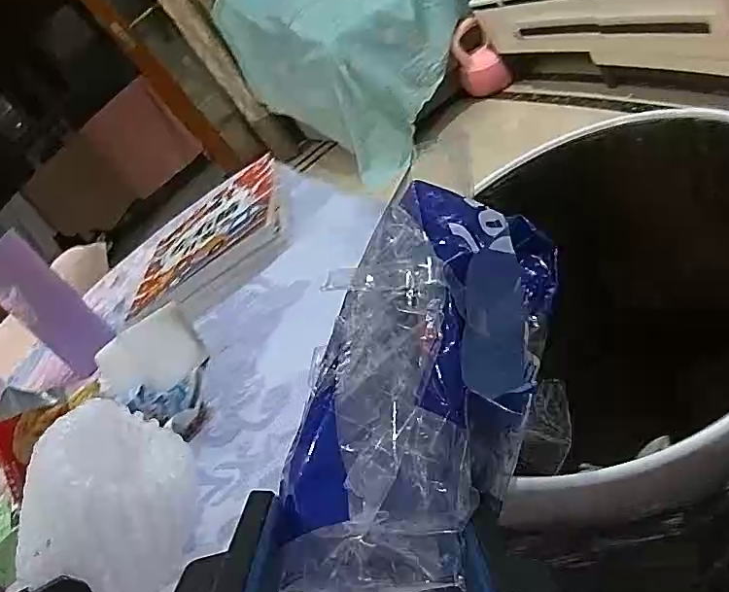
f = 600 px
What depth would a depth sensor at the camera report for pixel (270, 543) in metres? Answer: 0.10
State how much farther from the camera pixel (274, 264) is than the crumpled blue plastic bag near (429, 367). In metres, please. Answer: 0.32
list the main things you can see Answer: plastic wrapper, white-rimmed bin, box or book with a colorful top, teal cloth or bag, pink object, white lumpy item, gripper jaws
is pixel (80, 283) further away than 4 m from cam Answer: no
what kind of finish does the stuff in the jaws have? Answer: shiny and crinkled
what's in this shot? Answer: A gripper holds a crumpled, partly clear plastic wrapper beside a dark-inside bin with a white rim, next to a cluttered surface with a patterned cover.
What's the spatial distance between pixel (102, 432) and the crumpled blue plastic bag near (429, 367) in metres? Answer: 0.12
